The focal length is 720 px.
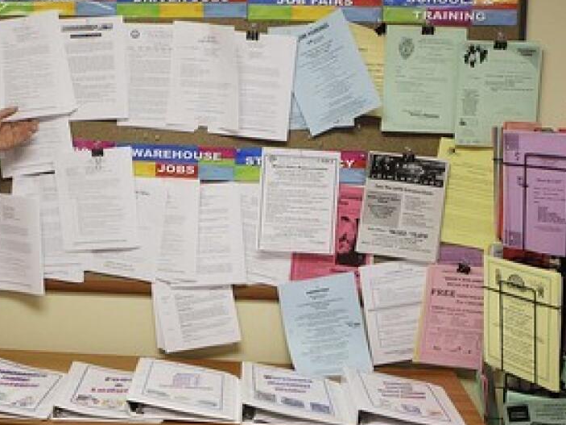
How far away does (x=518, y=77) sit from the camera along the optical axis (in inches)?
69.3

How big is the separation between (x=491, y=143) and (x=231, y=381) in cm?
84

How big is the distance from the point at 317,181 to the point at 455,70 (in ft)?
1.38

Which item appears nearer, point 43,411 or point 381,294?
point 43,411

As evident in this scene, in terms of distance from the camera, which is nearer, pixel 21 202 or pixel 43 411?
pixel 43 411

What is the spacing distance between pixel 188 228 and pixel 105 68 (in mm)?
450

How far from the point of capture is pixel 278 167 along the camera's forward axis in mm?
1786

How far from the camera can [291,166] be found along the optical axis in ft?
5.86

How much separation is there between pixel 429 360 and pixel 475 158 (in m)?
0.50

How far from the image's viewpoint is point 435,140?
5.88ft

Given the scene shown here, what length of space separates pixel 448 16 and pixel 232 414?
1049 millimetres

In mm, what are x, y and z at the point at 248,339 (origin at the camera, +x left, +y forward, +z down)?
(90, 1851, 321)

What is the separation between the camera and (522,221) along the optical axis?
4.81 ft

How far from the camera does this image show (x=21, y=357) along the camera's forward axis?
1787mm

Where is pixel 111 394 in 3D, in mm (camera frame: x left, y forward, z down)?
(384, 1603, 407)

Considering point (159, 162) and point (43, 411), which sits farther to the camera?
point (159, 162)

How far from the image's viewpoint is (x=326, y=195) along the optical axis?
179 centimetres

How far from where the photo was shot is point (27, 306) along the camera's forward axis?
184 centimetres

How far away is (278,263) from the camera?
182cm

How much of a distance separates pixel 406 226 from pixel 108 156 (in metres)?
0.76

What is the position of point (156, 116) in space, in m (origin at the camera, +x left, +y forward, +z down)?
(0.32, 1.77, -0.24)
